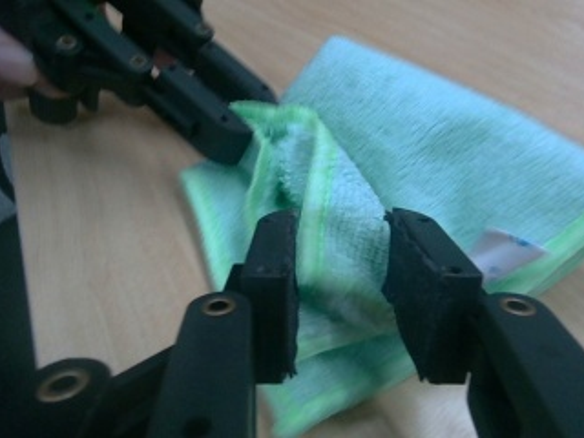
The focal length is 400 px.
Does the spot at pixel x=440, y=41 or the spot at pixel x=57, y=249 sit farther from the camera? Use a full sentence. Of the spot at pixel x=440, y=41 and the spot at pixel x=57, y=249, the more distant from the viewpoint is the spot at pixel x=440, y=41.
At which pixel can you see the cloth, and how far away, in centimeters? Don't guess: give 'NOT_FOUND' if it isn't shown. x=469, y=156, 12.8 cm
